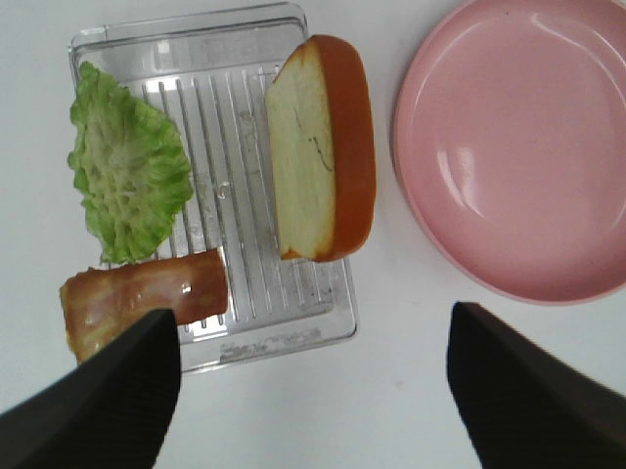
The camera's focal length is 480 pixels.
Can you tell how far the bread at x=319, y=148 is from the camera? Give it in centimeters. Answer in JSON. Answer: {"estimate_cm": 20.5}
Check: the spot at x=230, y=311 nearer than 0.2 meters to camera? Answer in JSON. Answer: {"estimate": false}
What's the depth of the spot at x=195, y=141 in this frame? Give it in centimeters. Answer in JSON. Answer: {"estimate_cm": 31.8}
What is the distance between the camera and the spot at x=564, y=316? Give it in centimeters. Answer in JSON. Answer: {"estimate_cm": 34.3}
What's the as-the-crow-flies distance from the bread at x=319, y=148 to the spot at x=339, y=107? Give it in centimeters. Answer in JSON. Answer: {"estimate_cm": 2.3}
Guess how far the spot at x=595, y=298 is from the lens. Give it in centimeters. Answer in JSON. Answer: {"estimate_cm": 31.6}
